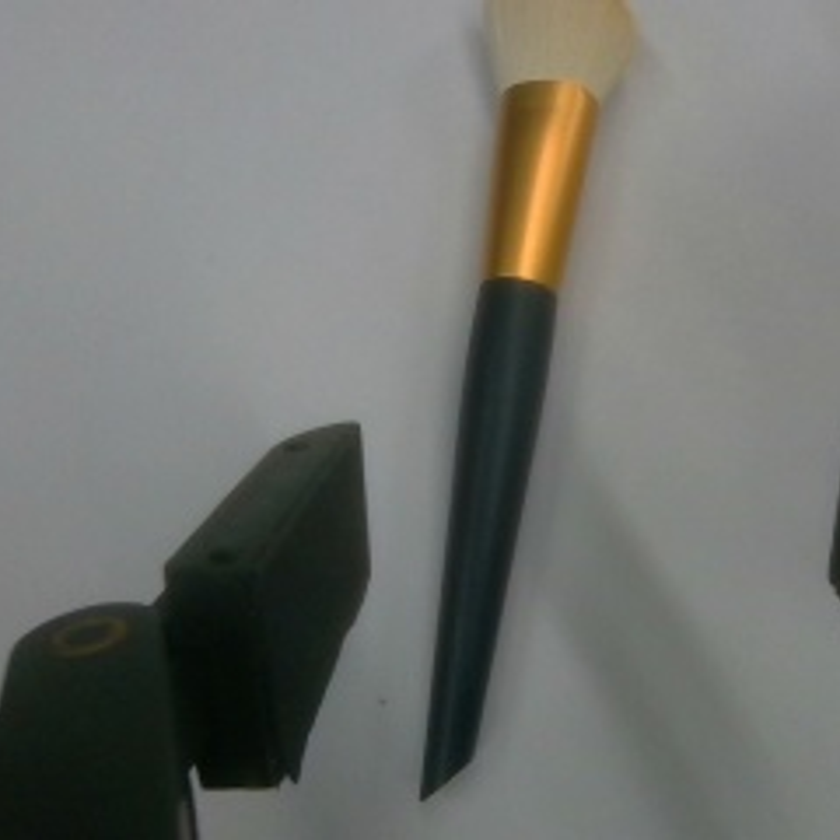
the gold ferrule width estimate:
2 cm.
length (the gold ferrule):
4 cm.
